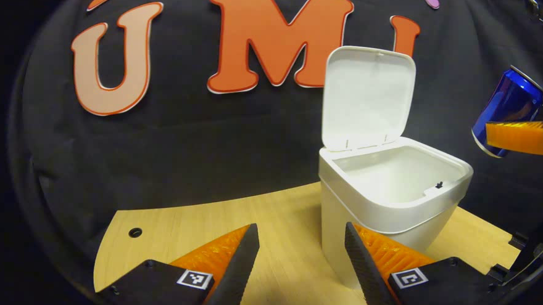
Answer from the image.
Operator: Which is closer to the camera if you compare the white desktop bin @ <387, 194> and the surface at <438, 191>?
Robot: the surface at <438, 191>
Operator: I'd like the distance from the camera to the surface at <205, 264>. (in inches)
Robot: ~3.7 inches
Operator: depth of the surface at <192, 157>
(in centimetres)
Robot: ~49.7 centimetres
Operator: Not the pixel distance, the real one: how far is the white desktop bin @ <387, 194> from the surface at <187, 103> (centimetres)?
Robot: ~52.7 centimetres
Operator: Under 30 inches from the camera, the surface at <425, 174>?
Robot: yep
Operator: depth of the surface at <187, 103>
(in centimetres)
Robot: ~42.4 centimetres
